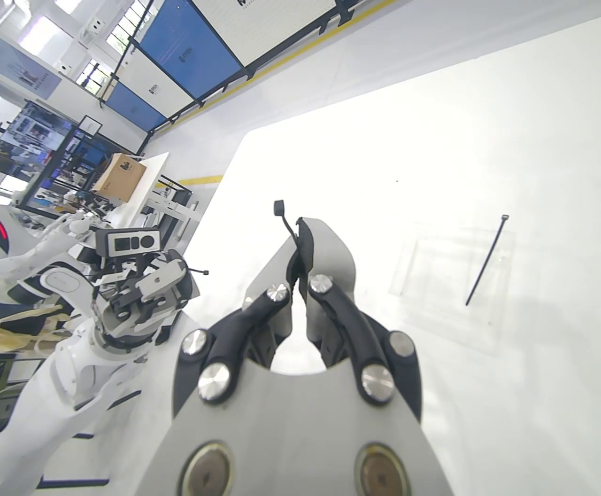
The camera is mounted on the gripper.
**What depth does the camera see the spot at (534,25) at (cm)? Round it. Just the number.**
93

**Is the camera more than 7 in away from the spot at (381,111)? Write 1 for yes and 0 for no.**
1

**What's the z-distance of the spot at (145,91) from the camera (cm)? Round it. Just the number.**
334

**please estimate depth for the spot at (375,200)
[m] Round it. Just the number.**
0.34

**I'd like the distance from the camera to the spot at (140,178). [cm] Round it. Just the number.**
145

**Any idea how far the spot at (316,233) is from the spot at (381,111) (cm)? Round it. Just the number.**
41

